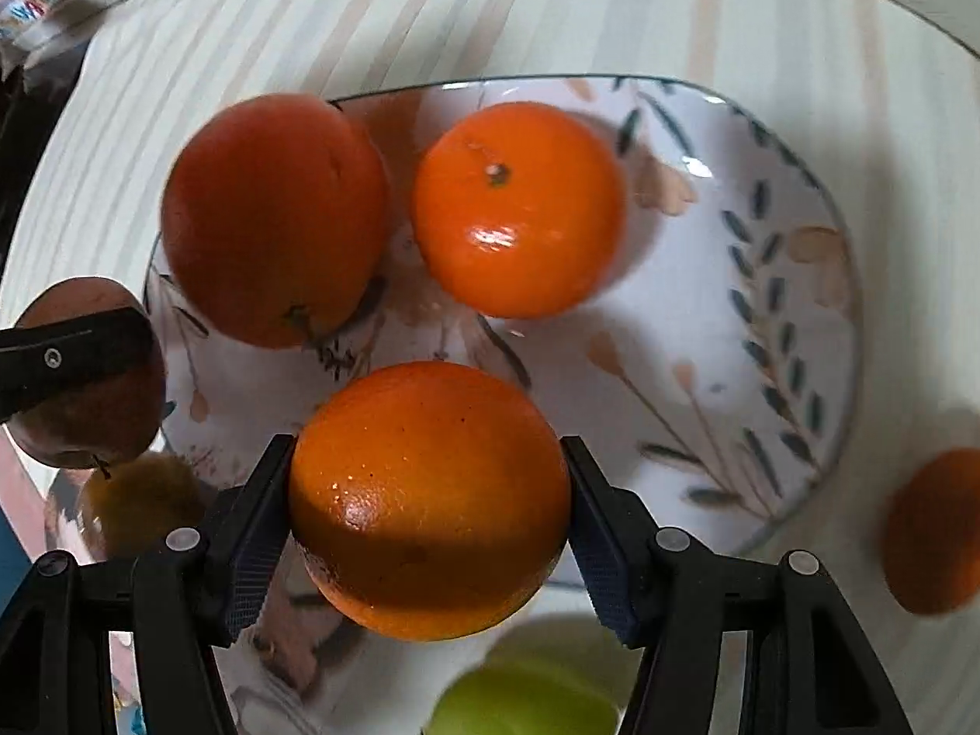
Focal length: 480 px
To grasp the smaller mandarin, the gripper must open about 0.057 meters.
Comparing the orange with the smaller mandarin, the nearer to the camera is the orange.
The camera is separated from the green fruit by 0.097 meters.
